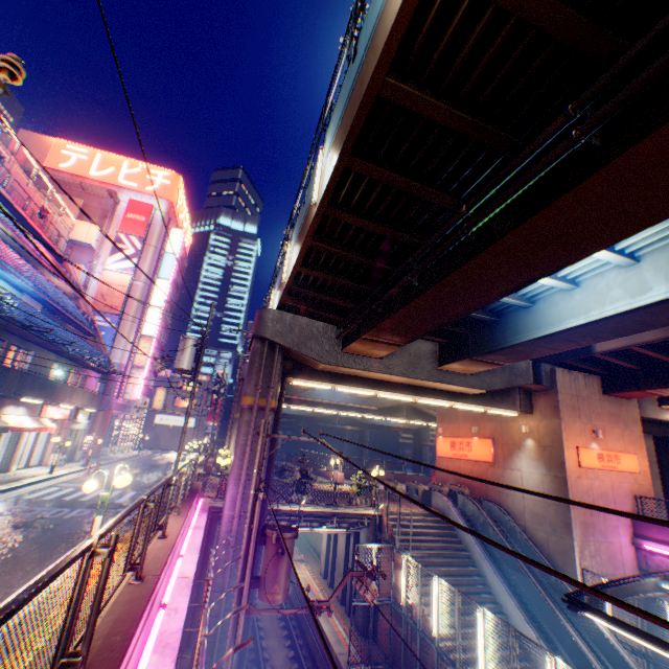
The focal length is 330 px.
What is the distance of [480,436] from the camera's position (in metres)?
24.5

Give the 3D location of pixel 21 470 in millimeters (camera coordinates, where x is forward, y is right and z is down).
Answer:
(20531, -19216, 8373)

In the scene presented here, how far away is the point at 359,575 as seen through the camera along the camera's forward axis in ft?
31.0

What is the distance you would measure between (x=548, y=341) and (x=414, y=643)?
45.9 ft

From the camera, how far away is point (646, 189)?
539 cm

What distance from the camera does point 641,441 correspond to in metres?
20.3

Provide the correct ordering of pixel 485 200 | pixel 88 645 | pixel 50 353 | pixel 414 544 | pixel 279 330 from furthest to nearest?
pixel 50 353, pixel 414 544, pixel 279 330, pixel 485 200, pixel 88 645

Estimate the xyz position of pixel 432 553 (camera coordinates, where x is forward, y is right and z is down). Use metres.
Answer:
(17.05, 4.98, 11.16)

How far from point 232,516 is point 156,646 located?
29.8ft

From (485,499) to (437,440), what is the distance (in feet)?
22.1

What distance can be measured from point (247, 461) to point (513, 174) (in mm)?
13460

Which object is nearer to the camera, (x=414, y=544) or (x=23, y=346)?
(x=414, y=544)

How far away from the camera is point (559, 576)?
2184 mm

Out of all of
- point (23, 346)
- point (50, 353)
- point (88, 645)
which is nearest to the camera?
point (88, 645)

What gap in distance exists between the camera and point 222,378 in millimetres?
32125

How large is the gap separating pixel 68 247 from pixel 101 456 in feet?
71.6

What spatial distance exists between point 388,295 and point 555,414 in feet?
48.3

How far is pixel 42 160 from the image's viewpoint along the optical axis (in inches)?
1438

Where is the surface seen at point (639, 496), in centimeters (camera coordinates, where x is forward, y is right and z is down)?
(1875, 1708, 905)

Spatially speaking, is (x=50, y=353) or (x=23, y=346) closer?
(x=23, y=346)

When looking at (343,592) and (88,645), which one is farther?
(343,592)

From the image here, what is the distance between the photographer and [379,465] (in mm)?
59844

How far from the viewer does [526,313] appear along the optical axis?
42.0 feet
